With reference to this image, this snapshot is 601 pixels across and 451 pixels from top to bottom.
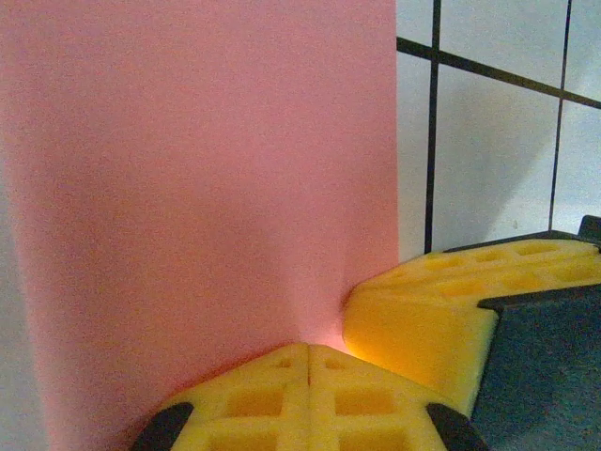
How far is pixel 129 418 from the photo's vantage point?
72 mm

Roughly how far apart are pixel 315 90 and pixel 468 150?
0.070m

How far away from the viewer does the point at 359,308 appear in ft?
0.321

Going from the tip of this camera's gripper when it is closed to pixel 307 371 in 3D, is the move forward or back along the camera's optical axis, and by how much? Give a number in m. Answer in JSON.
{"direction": "back", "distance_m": 0.018}

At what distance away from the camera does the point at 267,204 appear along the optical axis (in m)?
0.085

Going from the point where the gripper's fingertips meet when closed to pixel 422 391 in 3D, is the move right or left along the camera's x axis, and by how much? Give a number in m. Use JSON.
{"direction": "right", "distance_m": 0.021}

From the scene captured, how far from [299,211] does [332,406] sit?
0.044 meters

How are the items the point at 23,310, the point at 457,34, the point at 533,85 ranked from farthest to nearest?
the point at 533,85
the point at 457,34
the point at 23,310

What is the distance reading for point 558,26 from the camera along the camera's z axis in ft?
0.536

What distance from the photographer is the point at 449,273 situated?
0.097 metres

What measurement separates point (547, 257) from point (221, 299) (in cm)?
8.1

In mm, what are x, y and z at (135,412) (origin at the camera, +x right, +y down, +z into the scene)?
(-32, 36, 73)

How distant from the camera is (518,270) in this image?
0.089 m

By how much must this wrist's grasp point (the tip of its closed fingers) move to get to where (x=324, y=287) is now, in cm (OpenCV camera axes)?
(0.5, -1.8, 0.5)

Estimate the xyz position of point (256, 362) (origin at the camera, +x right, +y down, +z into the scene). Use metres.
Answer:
(-0.009, 0.029, 0.080)

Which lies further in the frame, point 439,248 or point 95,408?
point 439,248

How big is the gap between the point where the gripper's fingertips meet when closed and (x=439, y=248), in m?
0.064

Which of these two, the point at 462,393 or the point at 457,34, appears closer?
the point at 462,393

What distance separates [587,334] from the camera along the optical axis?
0.226 feet

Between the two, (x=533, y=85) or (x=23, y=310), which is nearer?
(x=23, y=310)

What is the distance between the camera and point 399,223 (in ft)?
0.374

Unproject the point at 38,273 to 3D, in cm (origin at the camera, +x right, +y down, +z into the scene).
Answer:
(-4.3, 0.8, 6.1)

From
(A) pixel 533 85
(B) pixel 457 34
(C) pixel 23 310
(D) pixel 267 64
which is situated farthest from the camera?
(A) pixel 533 85

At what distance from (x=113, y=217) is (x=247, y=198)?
0.090 ft

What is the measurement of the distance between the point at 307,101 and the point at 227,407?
0.068 metres

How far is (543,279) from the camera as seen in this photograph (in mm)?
82

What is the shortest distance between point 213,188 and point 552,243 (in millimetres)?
92
